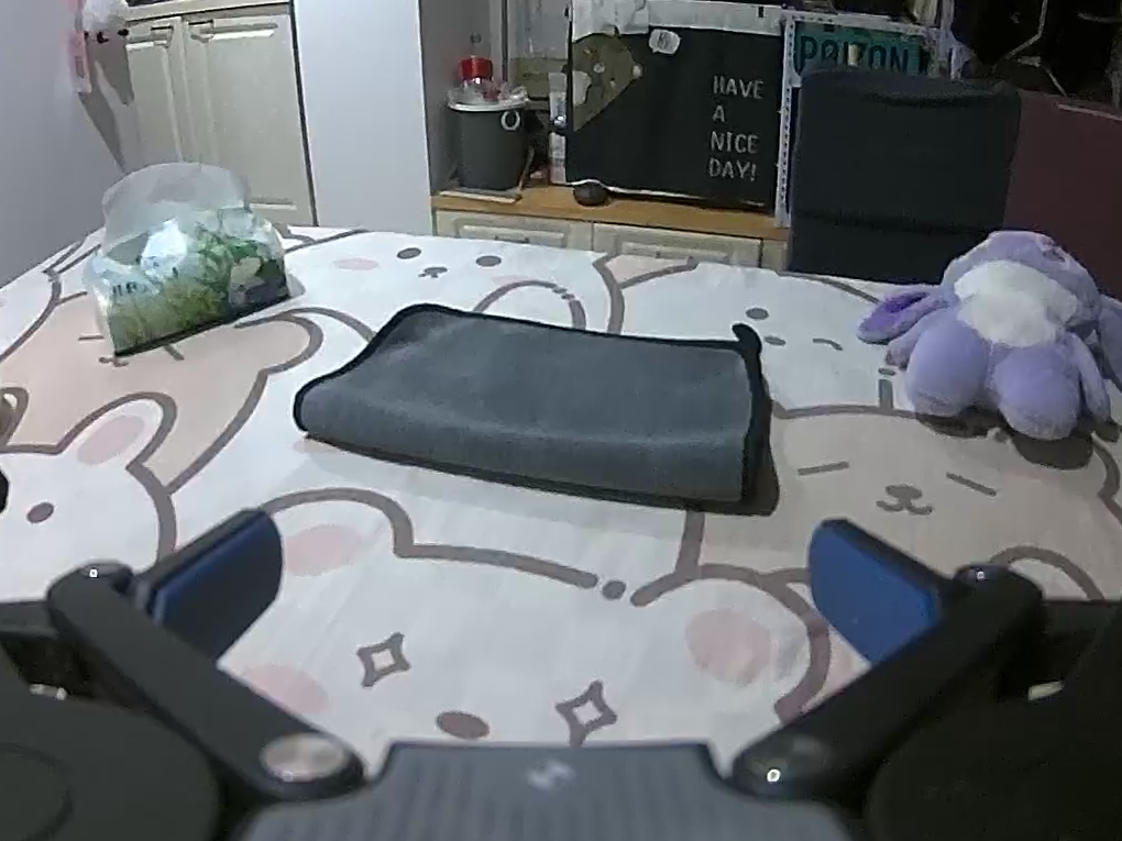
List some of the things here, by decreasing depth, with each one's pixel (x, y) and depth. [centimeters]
1. gray trash bin: [490, 137], 239.1 cm
2. black letter board: [686, 112], 220.3 cm
3. dark gray chair: [894, 177], 124.2 cm
4. tissue pack: [183, 250], 65.3 cm
5. gray folded cloth: [437, 387], 56.7 cm

